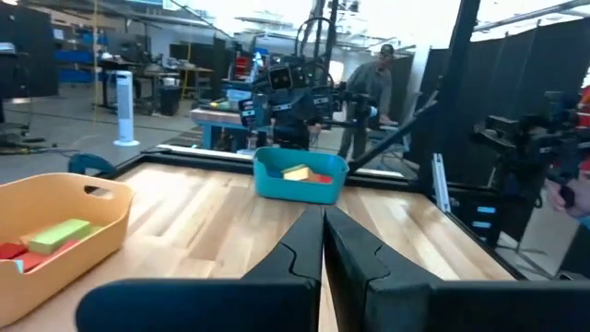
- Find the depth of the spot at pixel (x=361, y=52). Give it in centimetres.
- Close to 351.0 cm.
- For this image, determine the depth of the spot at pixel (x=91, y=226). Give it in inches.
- Close to 16.0 in.
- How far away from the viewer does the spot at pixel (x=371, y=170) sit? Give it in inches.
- About 34.2 in from the camera.
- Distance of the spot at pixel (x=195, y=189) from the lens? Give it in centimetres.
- Roughly 63.4 cm.
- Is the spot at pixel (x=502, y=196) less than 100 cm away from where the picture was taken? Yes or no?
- Yes.
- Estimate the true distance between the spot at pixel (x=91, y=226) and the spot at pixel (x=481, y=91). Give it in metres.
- My estimate is 3.059 m.
